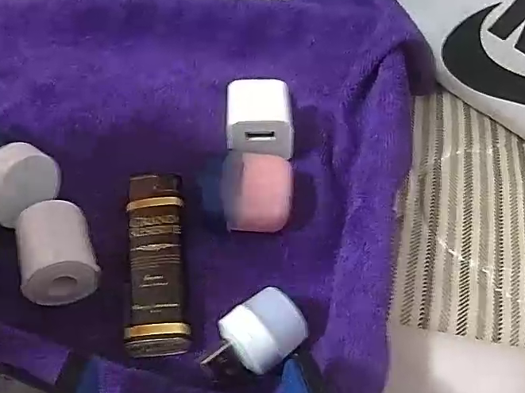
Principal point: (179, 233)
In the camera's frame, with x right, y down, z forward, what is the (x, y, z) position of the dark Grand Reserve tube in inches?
(-0.5, 1.2, 6.6)
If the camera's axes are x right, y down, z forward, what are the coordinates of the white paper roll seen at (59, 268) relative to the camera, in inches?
(-1.8, 0.4, 6.7)
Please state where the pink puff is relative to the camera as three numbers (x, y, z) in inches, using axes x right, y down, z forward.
(1.0, -0.9, 7.4)
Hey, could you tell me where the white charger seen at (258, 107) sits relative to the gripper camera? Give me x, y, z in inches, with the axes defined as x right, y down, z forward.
(1.1, -2.2, 7.9)
